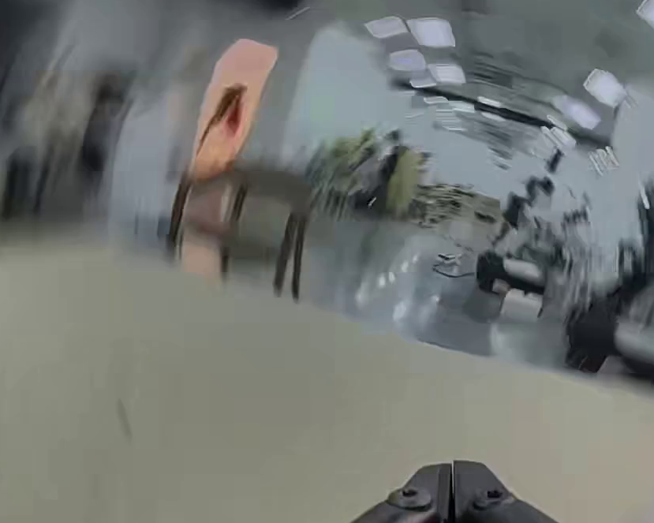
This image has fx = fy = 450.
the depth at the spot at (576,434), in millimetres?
707 mm
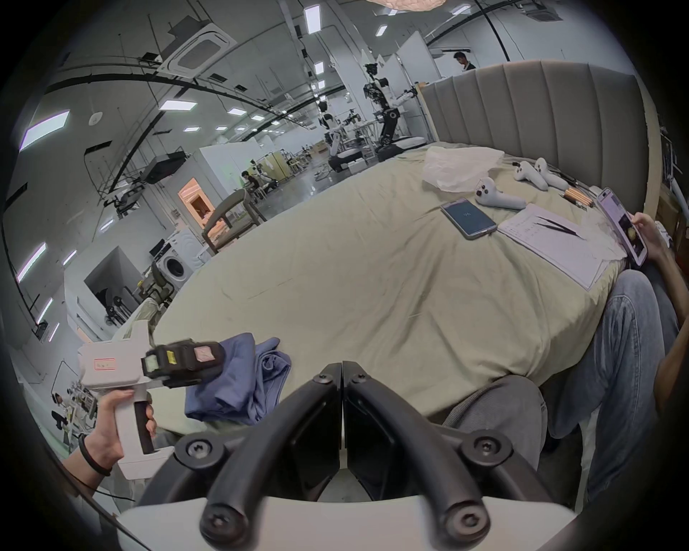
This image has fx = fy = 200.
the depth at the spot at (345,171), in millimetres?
3802 mm
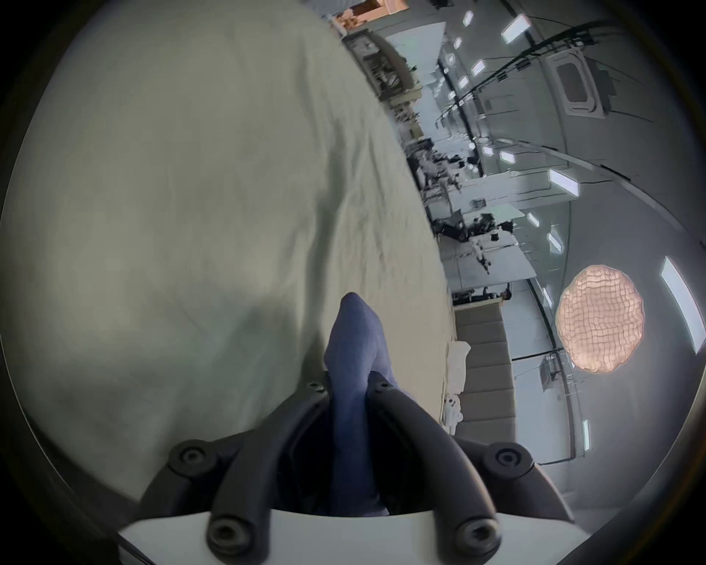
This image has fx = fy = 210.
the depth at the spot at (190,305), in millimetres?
77 mm
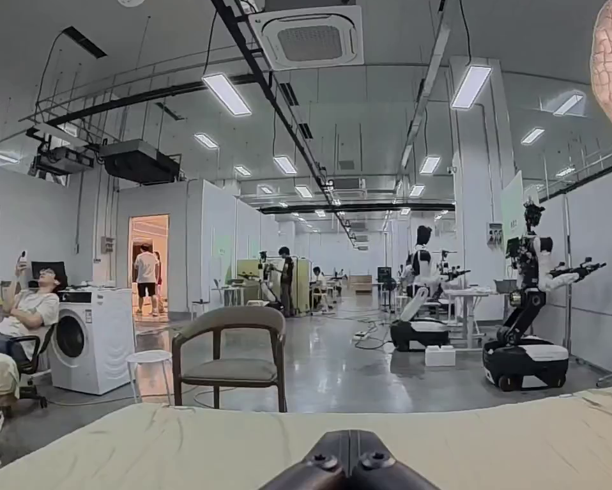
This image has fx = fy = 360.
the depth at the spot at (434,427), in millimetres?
938 mm
